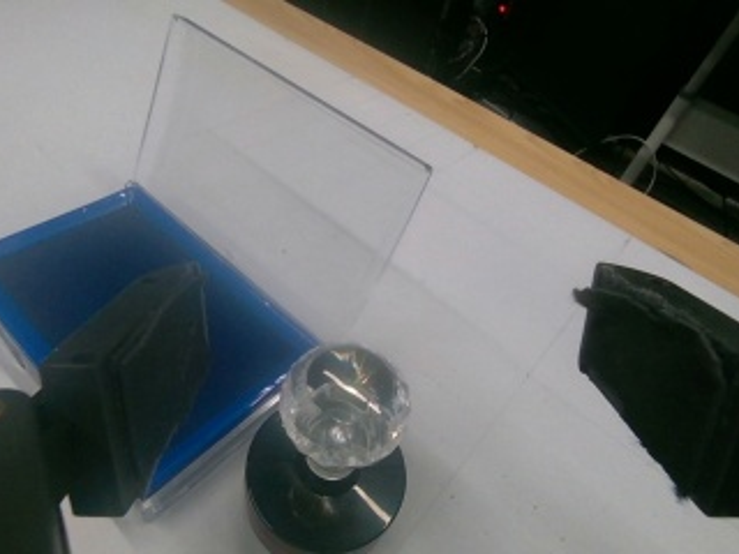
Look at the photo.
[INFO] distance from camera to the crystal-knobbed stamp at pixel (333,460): 12.4 cm.
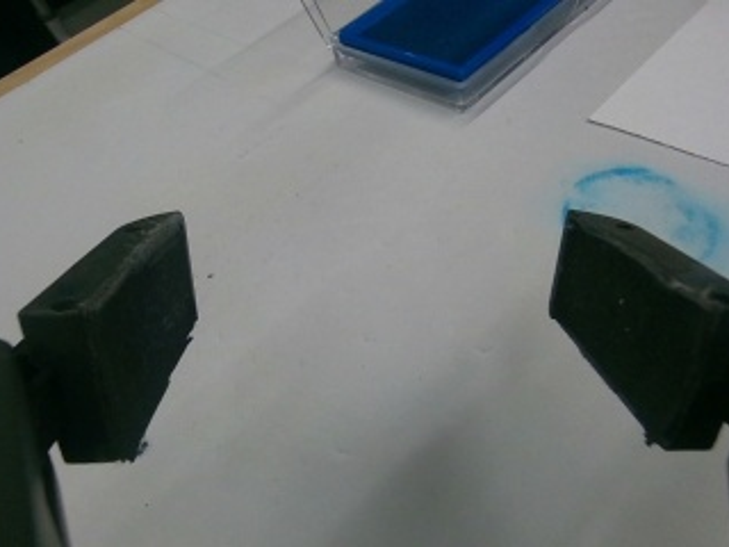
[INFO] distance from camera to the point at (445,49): 22.7 cm.
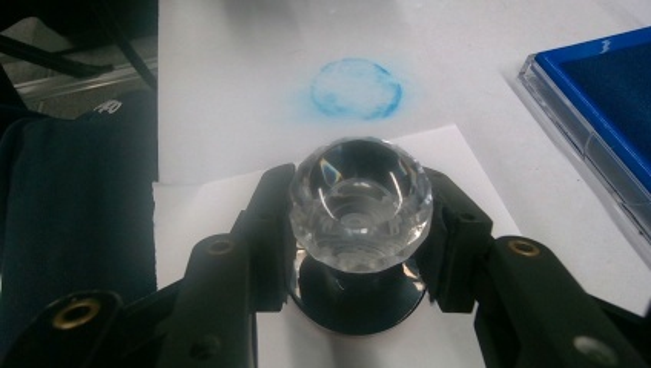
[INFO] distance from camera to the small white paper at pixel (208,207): 14.8 cm.
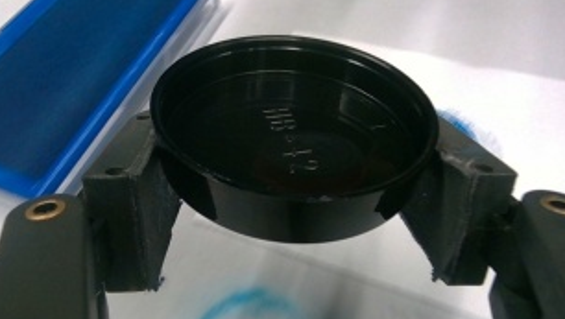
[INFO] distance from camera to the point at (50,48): 18.0 cm.
